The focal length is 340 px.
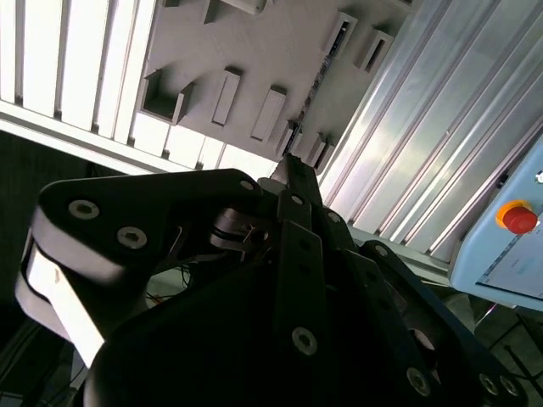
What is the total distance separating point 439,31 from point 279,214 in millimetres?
303

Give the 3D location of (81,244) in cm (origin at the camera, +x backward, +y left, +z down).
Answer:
(-6.9, 3.9, 0.9)

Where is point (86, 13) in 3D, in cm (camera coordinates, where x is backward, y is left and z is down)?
(-30.8, 17.1, -17.5)

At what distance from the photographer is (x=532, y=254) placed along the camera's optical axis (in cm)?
40.3

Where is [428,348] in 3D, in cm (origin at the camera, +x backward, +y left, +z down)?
(-9.4, -4.4, 4.1)

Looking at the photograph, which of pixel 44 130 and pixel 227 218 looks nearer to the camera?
pixel 227 218

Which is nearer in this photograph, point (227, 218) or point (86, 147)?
point (227, 218)

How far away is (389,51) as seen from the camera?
0.320 m

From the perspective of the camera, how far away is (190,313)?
0.069 meters

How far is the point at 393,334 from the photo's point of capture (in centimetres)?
7.5

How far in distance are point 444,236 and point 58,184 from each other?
0.450 meters

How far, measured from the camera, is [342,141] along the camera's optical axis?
0.368 meters

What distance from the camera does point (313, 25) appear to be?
0.303m

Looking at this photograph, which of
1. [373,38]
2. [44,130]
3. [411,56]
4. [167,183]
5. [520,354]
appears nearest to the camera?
[167,183]

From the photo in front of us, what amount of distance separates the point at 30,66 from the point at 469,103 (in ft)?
1.469

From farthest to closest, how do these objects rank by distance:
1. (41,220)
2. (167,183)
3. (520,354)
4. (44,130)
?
(520,354), (44,130), (167,183), (41,220)

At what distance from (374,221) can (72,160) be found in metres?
1.234

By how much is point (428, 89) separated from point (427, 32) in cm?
5.4

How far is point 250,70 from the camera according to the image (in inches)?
12.79

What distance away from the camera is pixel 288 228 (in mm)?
98

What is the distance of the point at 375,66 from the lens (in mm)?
302

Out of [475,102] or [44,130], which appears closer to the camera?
[475,102]

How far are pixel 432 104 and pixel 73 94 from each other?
1.226 ft
